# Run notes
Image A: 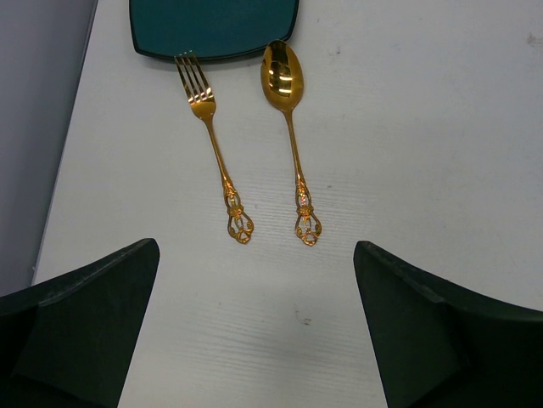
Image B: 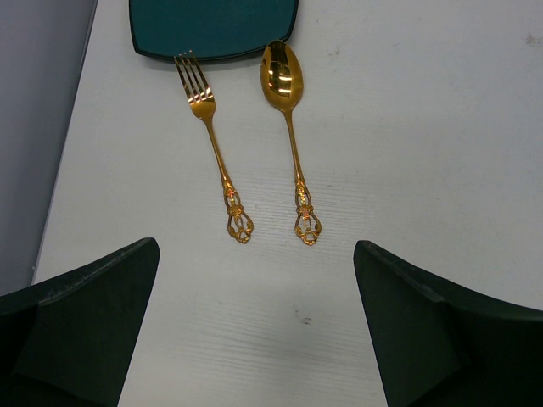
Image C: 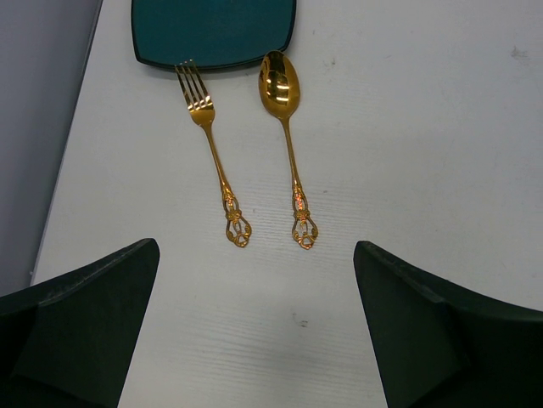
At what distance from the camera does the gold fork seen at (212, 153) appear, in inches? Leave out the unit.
13.7
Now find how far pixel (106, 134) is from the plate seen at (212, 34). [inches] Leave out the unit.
6.3
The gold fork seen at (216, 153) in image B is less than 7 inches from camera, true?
no
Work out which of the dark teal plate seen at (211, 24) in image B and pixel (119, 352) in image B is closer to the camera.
pixel (119, 352) in image B
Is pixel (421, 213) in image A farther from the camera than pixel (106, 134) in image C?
no
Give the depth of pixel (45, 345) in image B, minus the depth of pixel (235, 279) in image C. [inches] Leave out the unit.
-9.8
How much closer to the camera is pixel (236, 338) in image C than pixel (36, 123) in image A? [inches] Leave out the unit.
1.9
